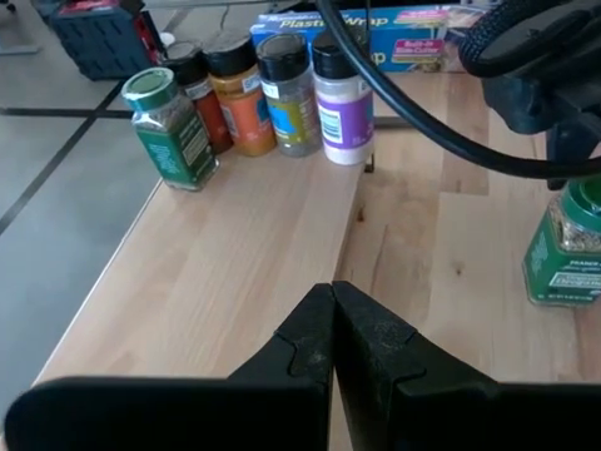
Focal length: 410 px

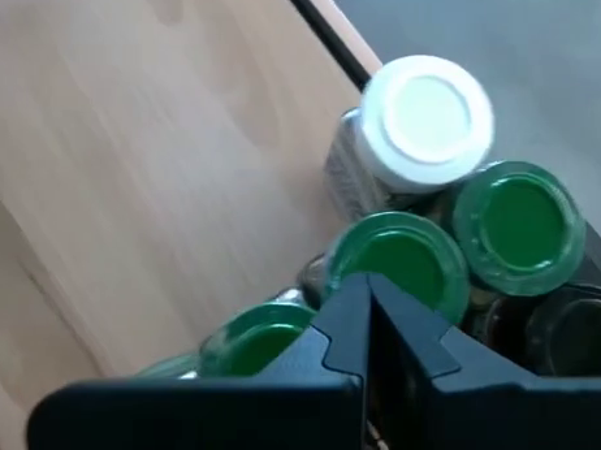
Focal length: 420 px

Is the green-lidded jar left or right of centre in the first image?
left

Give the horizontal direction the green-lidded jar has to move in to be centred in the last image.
left

